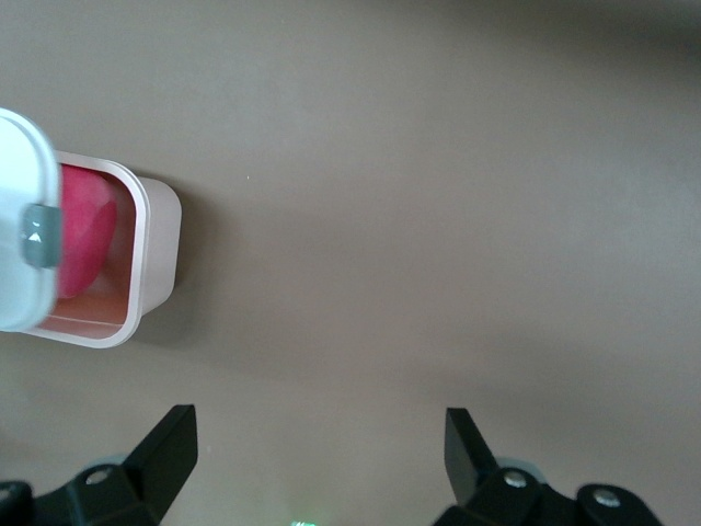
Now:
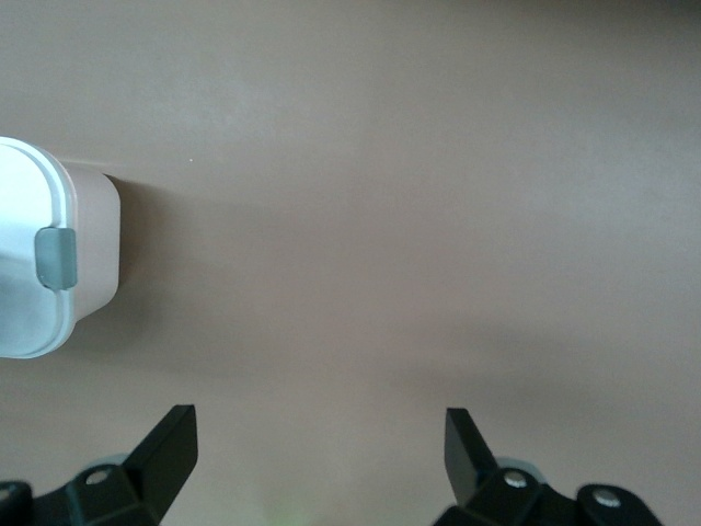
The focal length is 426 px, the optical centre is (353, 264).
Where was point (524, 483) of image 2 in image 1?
on the gripper
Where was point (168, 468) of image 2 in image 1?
on the gripper
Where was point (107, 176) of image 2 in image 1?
[172, 188]
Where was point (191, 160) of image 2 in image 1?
[248, 177]
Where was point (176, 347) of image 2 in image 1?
[222, 345]
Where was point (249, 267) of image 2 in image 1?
[293, 278]
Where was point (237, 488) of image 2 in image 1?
[266, 478]
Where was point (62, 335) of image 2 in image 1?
[130, 329]
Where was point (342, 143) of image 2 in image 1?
[388, 170]
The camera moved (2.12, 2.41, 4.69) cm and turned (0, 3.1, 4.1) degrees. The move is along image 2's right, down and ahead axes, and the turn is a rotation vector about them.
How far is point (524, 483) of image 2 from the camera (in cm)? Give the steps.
In image 1: it moves with the camera, so can't triangulate
Estimated depth ~ 10.5 cm
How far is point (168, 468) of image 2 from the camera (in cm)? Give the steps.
In image 1: it moves with the camera, so can't triangulate
Estimated depth ~ 13.5 cm
